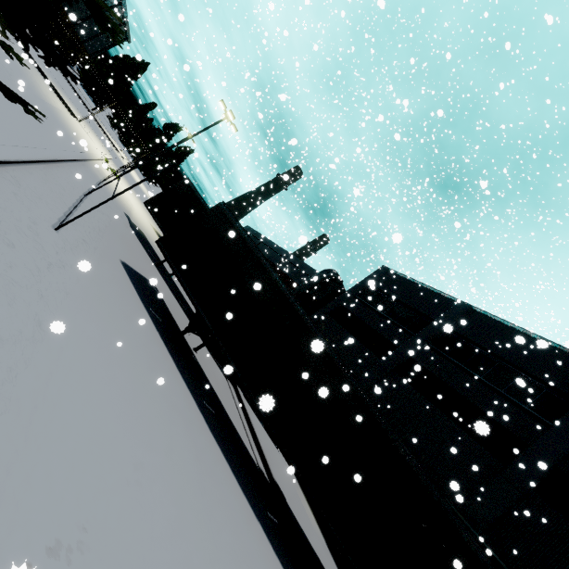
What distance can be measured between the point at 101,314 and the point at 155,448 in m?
3.10

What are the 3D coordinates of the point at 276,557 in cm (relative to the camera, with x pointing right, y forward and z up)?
(-19, 717, -661)

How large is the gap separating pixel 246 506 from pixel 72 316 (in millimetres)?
6027

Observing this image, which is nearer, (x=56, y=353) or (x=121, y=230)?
(x=56, y=353)

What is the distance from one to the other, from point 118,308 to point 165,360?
6.44 feet

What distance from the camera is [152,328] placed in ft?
29.8

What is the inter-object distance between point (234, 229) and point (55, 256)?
5.57 metres

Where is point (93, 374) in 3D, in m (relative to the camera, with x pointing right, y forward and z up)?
(-3.17, 4.90, -1.50)

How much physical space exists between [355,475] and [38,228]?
9113 millimetres

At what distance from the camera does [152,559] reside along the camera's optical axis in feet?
12.2

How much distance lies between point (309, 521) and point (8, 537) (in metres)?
11.4

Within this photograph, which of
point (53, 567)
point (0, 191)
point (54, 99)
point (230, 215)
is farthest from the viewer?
point (54, 99)

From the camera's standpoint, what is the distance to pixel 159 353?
8341 millimetres

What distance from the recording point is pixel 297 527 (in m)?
9.06

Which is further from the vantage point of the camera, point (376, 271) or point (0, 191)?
point (376, 271)

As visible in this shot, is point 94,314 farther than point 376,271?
No

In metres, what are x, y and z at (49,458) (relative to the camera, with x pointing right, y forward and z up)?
(-2.59, 3.26, -1.91)

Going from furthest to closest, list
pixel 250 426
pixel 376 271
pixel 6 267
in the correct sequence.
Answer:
pixel 376 271
pixel 250 426
pixel 6 267

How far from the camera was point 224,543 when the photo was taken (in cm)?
544

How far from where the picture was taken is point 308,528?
10.3m

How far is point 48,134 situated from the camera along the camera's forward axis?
1078 centimetres

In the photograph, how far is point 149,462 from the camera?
15.9 feet

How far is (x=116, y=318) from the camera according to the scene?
7.13 m
